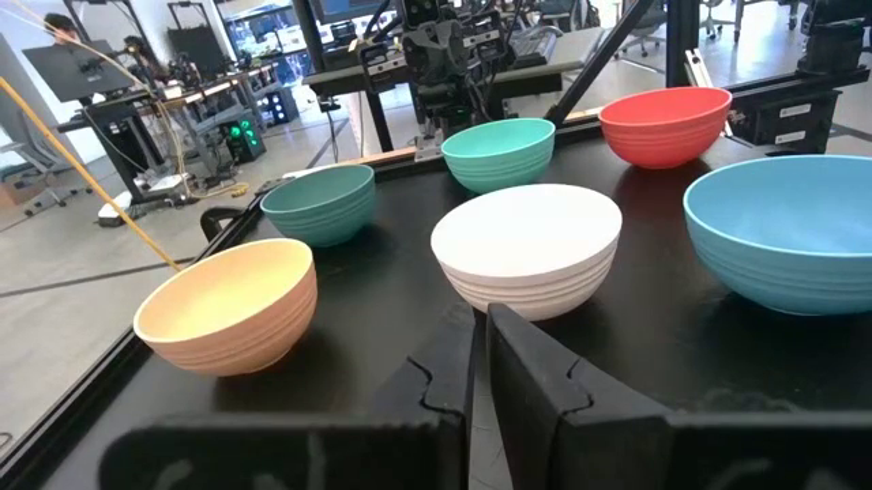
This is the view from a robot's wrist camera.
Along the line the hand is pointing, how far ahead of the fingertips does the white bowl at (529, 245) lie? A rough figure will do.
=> 29 cm ahead.
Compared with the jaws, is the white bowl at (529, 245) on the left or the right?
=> The answer is right.
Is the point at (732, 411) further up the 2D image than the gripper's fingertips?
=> No.
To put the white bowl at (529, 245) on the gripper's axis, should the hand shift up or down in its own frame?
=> Go down.
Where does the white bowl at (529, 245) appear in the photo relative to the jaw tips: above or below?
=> The white bowl at (529, 245) appears above the jaw tips in the photo.
